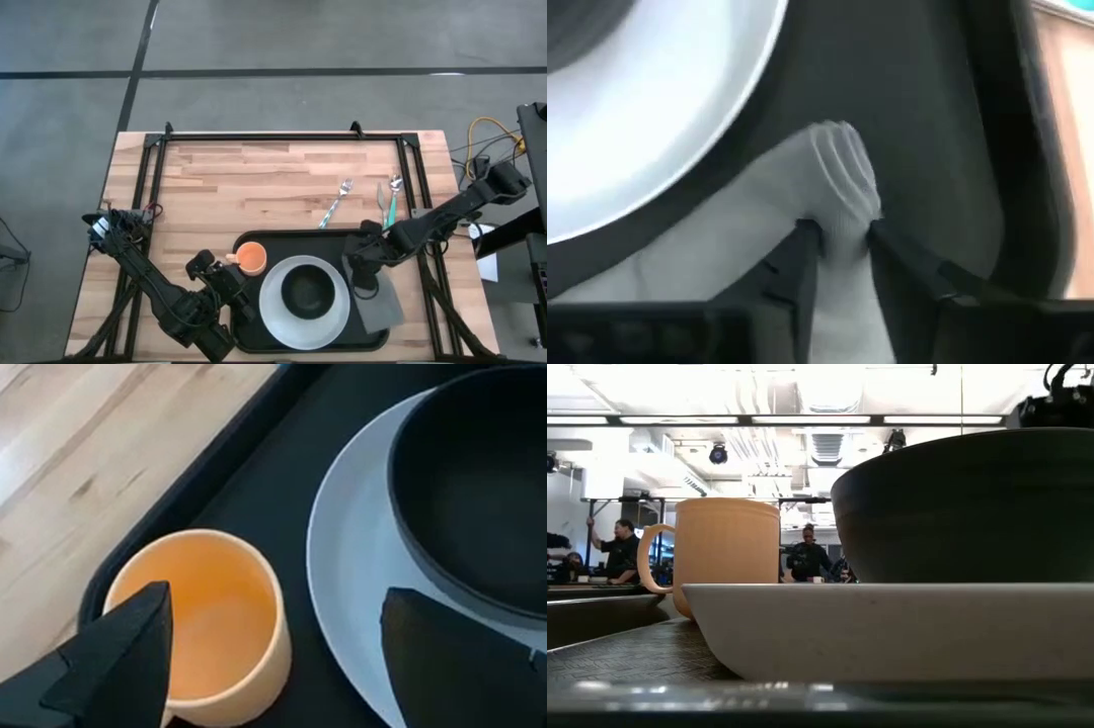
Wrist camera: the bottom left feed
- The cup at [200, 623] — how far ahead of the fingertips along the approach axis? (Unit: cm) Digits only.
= 19.9
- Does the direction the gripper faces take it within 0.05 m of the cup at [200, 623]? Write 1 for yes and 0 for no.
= 0
